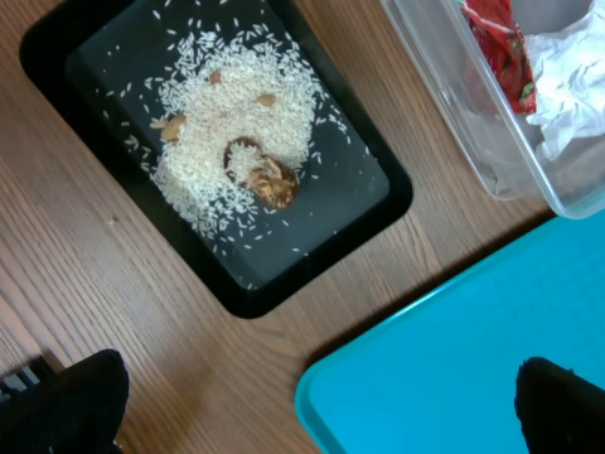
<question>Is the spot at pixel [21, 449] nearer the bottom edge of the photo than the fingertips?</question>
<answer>yes</answer>
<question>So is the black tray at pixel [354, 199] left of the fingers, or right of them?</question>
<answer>right</answer>
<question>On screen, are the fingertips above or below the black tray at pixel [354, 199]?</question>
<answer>below</answer>
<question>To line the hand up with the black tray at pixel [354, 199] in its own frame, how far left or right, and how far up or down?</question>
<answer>right 0.03 meters; down 0.07 meters</answer>
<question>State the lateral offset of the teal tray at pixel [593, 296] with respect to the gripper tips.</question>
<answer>right 0.27 meters</answer>
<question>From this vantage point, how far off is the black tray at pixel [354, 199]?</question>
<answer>approximately 0.37 meters</answer>
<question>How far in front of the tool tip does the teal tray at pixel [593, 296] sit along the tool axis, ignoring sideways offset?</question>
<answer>approximately 0.26 meters</answer>
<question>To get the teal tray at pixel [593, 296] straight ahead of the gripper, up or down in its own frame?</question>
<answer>down</answer>
